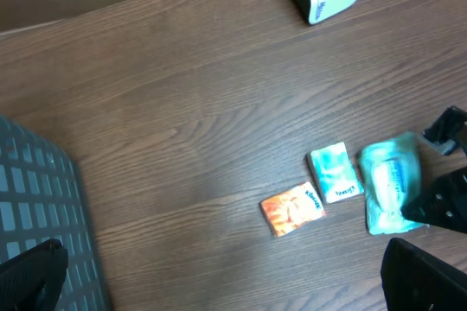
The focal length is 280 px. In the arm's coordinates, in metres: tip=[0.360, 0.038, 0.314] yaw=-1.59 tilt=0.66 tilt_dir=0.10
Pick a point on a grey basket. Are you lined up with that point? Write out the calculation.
Grey basket: pixel (11, 199)
Where the gripper would land if lowered vertically: (233, 222)
Gap right in the picture ≈ -0.197 m
Gap up in the picture ≈ 0.022 m
Picture right, in the arm's axes = (cos(yaw), sin(yaw)) = (cos(-1.59), sin(-1.59)) = (-0.019, -1.000)
Picture up, in the arm's axes = (-sin(yaw), cos(yaw)) = (1.000, -0.019)
Move = gap right × picture right + gap up × picture up = -0.197 × (-0.019, -1.000) + 0.022 × (1.000, -0.019) = (0.026, 0.197) m
Goal = tip + move = (0.360, 0.038) + (0.026, 0.197) = (0.386, 0.235) m
Length of the move = √(0.026² + 0.197²) = 0.199 m
Lined up (within 0.02 m)? 0.199 ≥ 0.02, so no
